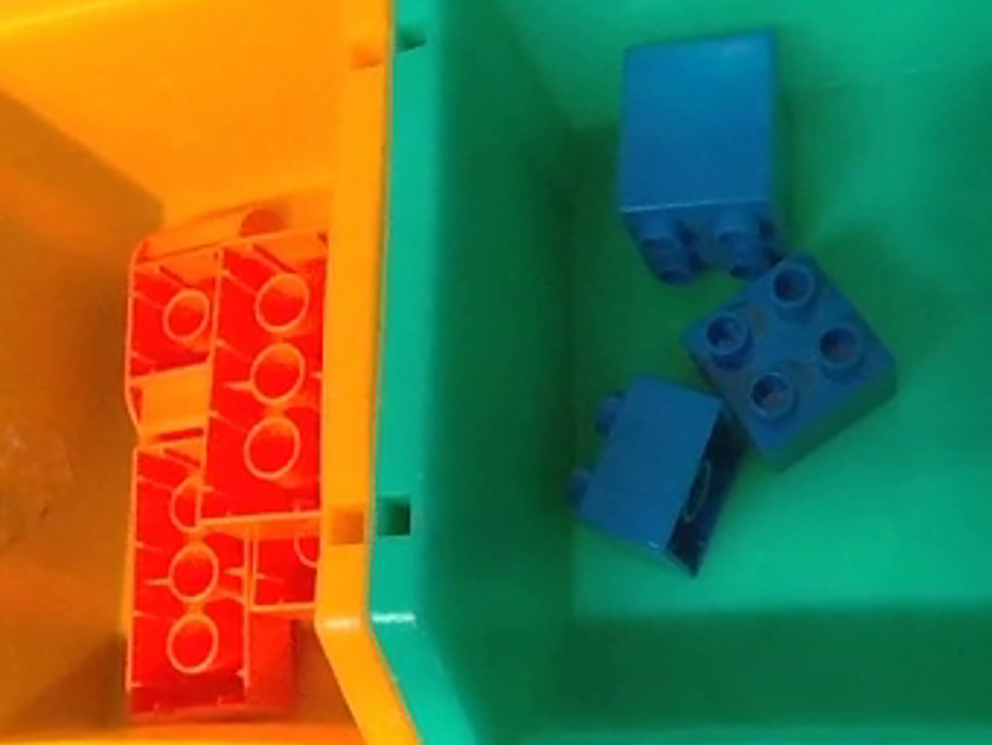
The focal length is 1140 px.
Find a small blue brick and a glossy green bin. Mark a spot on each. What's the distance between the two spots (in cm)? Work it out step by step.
Small blue brick: pixel (656, 487), depth: about 21.7 cm
Glossy green bin: pixel (941, 624), depth: about 22.4 cm
Offset across the image: about 6.3 cm
Depth offset = 22.4 - 21.7 = 0.7 cm
Total distance = sqrt(offset across the image^2 + depth offset^2) = sqrt(6.3^2 + 0.7^2) = 6.3 cm
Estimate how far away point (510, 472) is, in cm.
21.5
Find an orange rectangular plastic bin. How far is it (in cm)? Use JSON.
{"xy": [202, 91], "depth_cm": 25.9}
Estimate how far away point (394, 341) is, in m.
0.189
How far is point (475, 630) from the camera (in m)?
0.193
